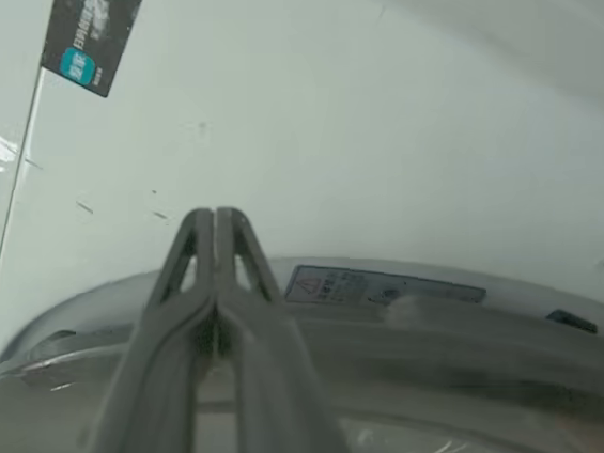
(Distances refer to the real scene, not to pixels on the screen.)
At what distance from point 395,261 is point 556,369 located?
6.5cm

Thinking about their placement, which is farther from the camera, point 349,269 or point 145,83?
point 349,269

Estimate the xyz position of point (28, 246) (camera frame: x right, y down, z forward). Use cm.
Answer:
(-12.5, 1.0, 22.7)

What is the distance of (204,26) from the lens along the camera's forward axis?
0.160 metres

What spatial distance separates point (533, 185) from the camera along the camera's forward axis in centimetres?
19.6

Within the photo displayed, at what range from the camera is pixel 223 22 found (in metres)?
0.159

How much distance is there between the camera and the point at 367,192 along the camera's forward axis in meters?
0.199

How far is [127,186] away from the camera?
20.1 cm

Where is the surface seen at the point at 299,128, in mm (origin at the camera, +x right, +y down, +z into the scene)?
(-1, -33, 182)

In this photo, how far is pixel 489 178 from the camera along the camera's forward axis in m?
0.194

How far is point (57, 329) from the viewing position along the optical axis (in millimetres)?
252

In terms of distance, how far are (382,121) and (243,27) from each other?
5.5 centimetres

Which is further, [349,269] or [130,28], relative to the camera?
[349,269]

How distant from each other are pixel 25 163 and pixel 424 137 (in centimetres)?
15.2

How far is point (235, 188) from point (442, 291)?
0.311 feet

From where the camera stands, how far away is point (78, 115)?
18.3cm

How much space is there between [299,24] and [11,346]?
0.775ft

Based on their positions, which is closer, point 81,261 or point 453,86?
point 453,86

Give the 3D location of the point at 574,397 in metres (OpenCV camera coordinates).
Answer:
(0.095, 0.061, 0.209)

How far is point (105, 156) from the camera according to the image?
0.633 feet
